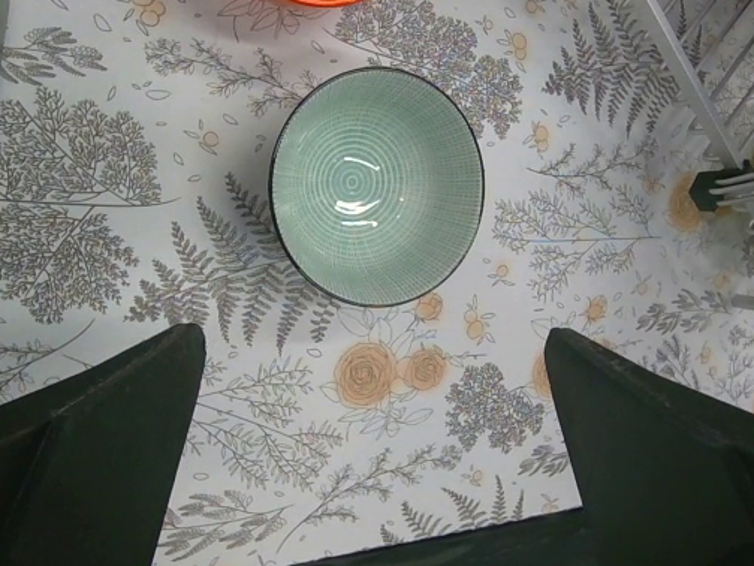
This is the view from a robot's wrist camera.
<question>Would swinging the camera right bring the rack at column 711, row 8 closer to the middle of the image?
Options: no | yes</question>
<answer>yes</answer>
<question>Tapping the rack at column 711, row 8 on its left edge sends it which way, away from the centre or toward the centre of the image?
Options: toward the centre | away from the centre</question>
<answer>away from the centre</answer>
